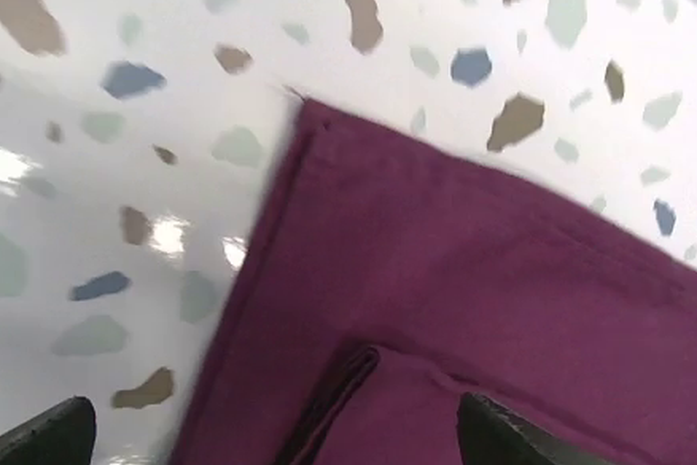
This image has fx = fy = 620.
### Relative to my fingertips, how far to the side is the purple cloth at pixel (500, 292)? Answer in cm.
right 7.5

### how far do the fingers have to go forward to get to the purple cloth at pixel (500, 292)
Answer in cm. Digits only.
6.6

